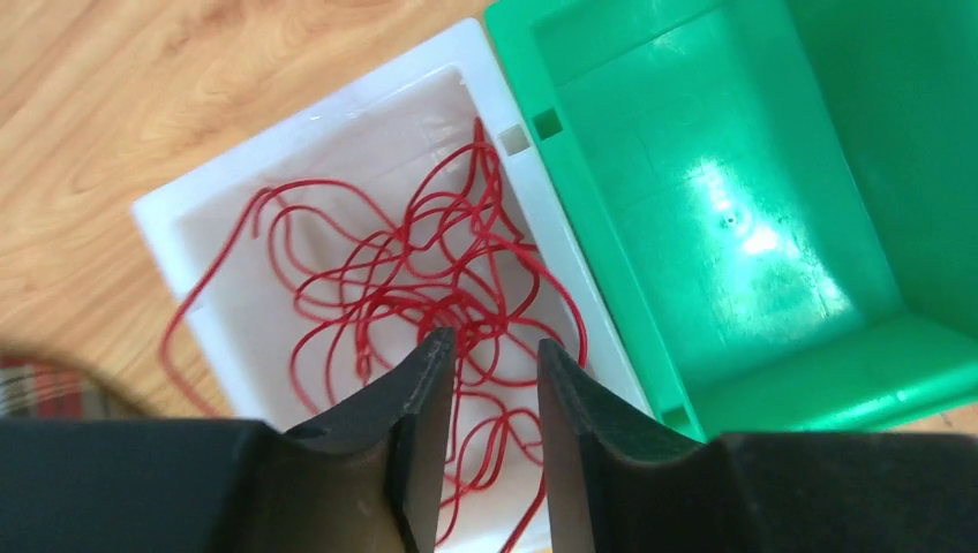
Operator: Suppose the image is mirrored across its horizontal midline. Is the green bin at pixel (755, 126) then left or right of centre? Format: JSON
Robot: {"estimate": "right"}
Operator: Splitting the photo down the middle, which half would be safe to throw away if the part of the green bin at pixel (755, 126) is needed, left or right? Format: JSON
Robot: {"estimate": "left"}
